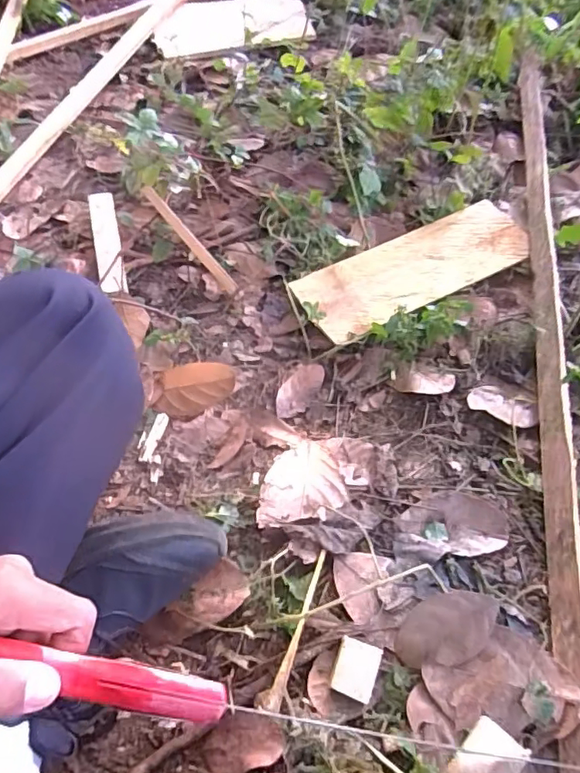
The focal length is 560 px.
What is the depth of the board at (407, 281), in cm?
70.4
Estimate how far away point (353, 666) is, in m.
0.436
